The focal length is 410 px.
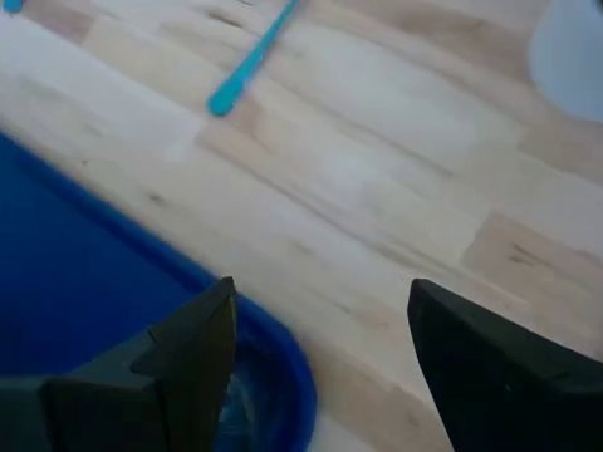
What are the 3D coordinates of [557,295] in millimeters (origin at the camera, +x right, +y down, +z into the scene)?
(161, 44, 260)

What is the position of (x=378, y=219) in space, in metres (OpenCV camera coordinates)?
(0.054, -0.005, 0.288)

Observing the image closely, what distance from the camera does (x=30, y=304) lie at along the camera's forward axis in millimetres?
324

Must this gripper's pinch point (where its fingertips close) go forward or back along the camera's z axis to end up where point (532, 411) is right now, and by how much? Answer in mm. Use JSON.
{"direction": "back", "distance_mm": 49}

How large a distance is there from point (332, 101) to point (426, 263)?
13.8 centimetres

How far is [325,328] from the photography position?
0.924ft

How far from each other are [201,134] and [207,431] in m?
0.276

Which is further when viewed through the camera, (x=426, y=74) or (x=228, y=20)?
(x=228, y=20)

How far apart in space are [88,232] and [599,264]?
1.202 ft

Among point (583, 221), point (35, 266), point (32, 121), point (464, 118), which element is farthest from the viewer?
point (32, 121)

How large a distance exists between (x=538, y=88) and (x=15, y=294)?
429 millimetres

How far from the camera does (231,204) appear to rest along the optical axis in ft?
1.017

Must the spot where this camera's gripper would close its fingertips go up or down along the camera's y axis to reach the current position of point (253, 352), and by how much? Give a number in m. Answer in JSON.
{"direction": "down", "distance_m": 0.067}

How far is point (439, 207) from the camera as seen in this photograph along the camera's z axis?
28.3 centimetres

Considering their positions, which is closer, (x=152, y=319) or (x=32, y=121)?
(x=152, y=319)

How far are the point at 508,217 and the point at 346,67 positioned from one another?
0.160m

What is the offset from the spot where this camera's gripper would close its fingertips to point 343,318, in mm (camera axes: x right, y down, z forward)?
(21, 44, 171)

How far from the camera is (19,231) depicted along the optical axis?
0.339 metres

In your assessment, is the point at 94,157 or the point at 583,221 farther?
the point at 94,157

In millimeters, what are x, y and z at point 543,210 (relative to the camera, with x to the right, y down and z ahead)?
(158, -10, 271)

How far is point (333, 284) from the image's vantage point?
11.26 inches

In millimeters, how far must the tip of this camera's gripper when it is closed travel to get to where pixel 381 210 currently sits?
189

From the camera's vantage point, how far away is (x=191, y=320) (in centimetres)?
7.9

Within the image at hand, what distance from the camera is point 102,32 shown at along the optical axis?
0.361m

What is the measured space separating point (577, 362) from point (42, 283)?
1.203ft

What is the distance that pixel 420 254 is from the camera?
27.9 cm

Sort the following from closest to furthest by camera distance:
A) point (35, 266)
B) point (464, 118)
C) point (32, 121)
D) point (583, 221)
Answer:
point (583, 221)
point (464, 118)
point (35, 266)
point (32, 121)
